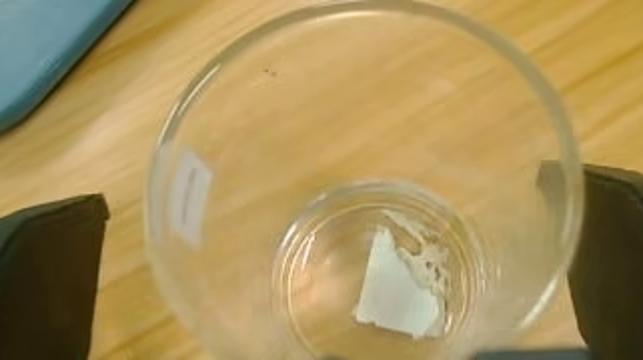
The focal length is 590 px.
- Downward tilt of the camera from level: 65°
